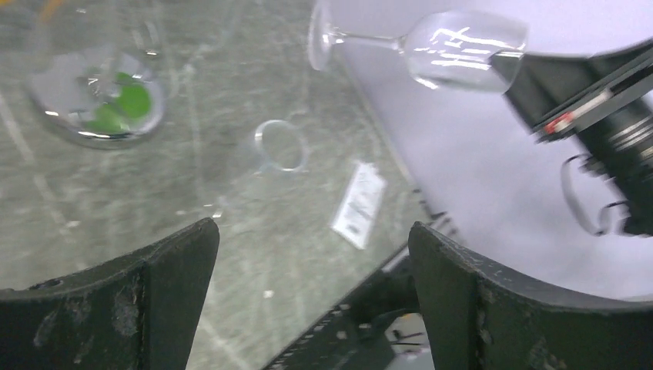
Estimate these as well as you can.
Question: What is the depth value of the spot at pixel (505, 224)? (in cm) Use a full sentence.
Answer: The spot at pixel (505, 224) is at a depth of 69.3 centimetres.

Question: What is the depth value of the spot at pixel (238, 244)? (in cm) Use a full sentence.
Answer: The spot at pixel (238, 244) is at a depth of 45.7 centimetres.

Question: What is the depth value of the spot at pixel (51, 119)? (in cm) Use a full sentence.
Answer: The spot at pixel (51, 119) is at a depth of 36.8 centimetres.

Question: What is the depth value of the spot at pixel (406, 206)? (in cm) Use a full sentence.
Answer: The spot at pixel (406, 206) is at a depth of 70.9 centimetres.

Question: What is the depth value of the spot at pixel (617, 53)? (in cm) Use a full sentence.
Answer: The spot at pixel (617, 53) is at a depth of 26.5 centimetres.

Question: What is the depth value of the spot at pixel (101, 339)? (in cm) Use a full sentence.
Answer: The spot at pixel (101, 339) is at a depth of 7.2 centimetres.

